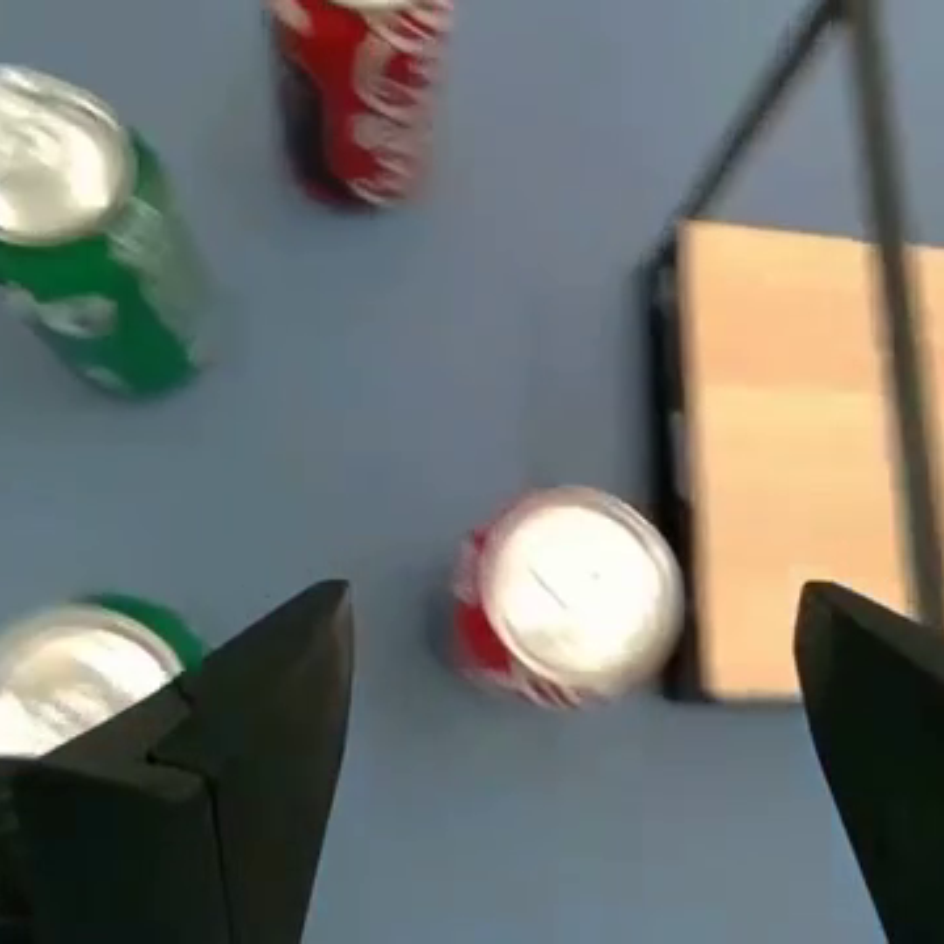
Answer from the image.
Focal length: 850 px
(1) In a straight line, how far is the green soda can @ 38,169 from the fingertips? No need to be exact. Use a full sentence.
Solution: The gap from the gripper tips to the green soda can @ 38,169 is around 8 in.
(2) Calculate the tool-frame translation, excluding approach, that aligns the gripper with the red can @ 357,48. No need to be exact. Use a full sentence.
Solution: The alignment correction needed for the red can @ 357,48 in the gripper's frame is 2 in to the left and 4 in up.
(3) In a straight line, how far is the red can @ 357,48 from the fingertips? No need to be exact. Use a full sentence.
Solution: The gap from the gripper tips to the red can @ 357,48 is around 10 in.
